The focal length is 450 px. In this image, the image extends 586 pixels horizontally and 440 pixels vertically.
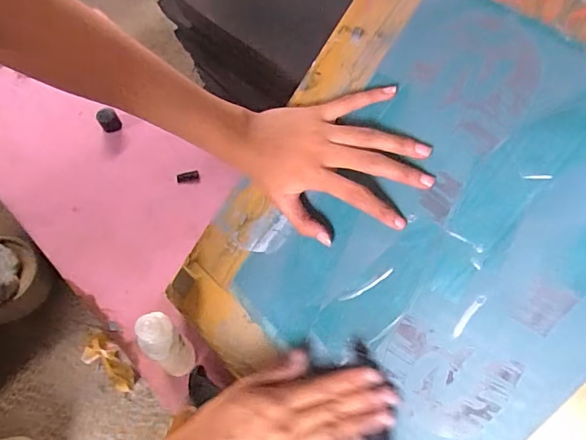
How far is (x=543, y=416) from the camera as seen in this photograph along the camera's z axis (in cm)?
28.9

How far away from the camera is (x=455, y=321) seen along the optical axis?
32.2 centimetres

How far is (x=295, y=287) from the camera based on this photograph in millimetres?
388

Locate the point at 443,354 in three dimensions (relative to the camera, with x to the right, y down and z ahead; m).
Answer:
(0.110, 0.098, 0.326)

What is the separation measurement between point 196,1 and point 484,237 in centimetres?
39.2

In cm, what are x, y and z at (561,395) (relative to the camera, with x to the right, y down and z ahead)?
(17.4, 11.3, 28.4)

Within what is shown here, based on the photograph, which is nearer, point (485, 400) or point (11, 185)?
point (485, 400)

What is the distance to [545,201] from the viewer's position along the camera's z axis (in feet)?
0.961

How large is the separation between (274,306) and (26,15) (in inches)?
10.83

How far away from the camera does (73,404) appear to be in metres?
0.492

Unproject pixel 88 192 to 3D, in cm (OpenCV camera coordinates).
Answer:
(-24.9, -3.3, 56.9)

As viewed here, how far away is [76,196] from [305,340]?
1.169 feet

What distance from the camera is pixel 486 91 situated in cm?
31.5

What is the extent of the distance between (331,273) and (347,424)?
0.116 m

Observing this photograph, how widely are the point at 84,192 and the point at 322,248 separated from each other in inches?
13.58

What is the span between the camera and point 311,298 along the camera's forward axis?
379 millimetres

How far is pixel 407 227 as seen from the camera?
34.0 centimetres

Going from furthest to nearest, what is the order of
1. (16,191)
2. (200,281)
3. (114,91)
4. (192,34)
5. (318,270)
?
(16,191) > (192,34) > (200,281) > (318,270) > (114,91)

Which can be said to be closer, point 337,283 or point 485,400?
point 485,400

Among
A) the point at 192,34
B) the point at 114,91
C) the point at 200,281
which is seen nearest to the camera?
the point at 114,91

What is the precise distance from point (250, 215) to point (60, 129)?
36.0 centimetres

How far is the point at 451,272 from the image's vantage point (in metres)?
0.324

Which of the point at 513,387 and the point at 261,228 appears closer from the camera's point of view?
the point at 513,387
